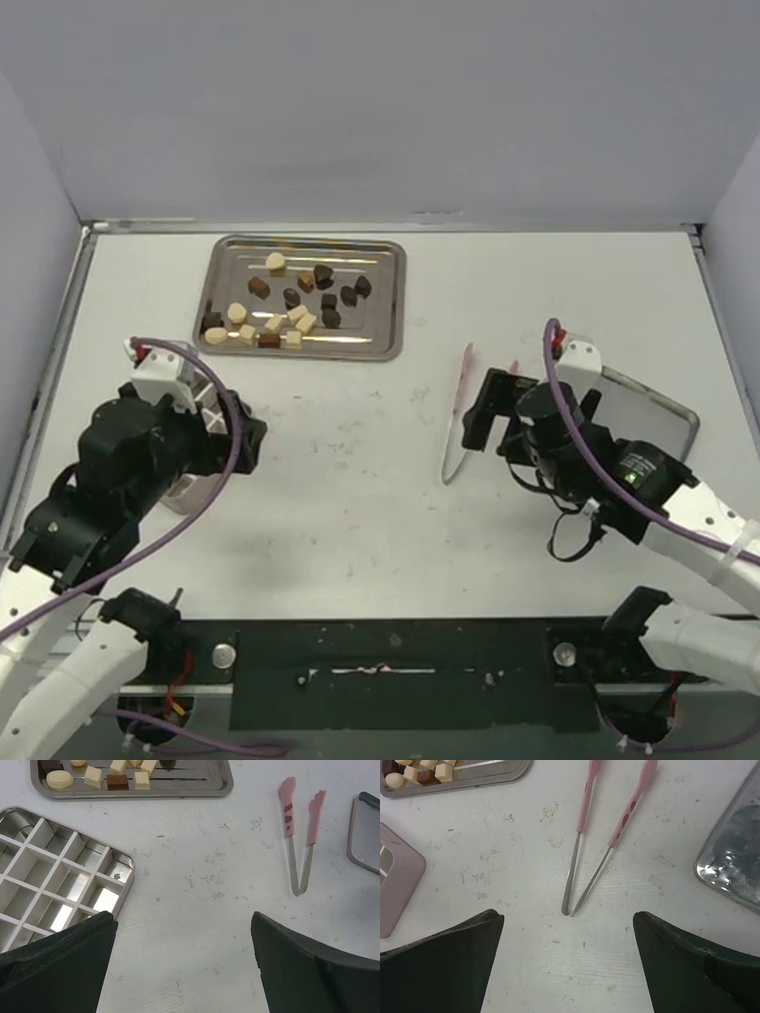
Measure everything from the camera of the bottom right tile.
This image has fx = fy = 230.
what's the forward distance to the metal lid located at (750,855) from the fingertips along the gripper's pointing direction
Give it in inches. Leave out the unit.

4.4

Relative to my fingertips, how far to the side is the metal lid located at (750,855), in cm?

right by 21.0

